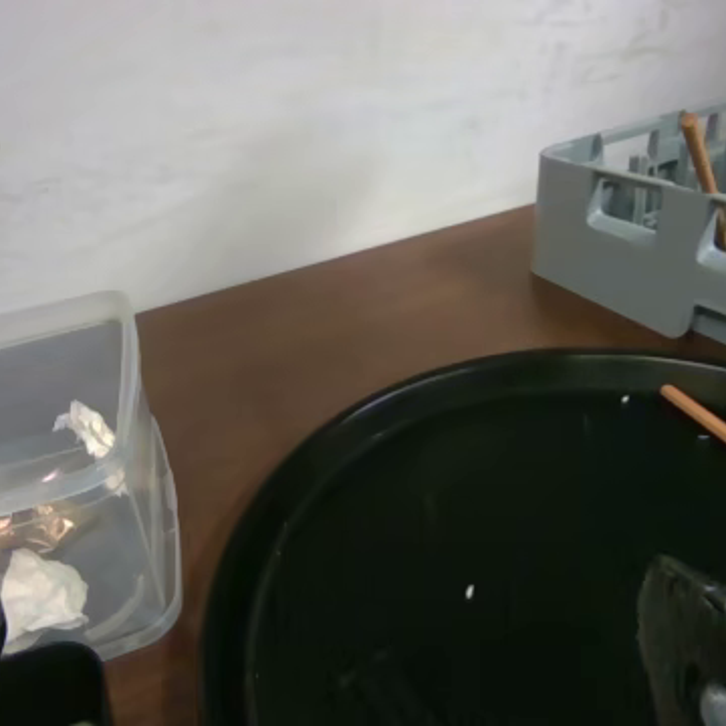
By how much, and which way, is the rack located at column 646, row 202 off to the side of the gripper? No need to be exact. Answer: 22 cm to the right
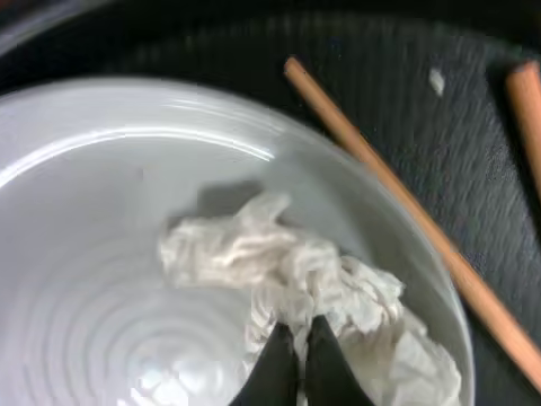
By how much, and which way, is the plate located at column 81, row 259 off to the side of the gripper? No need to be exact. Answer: 7 cm to the left
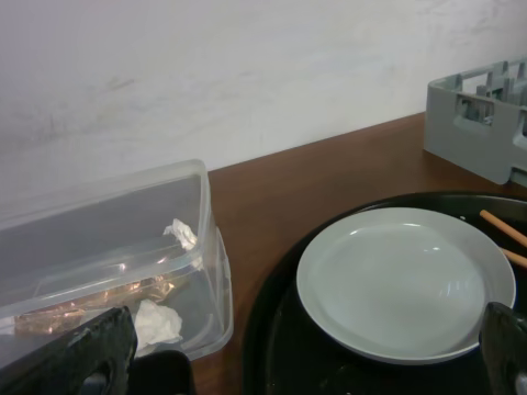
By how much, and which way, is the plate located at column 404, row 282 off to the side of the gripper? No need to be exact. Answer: 9 cm to the right
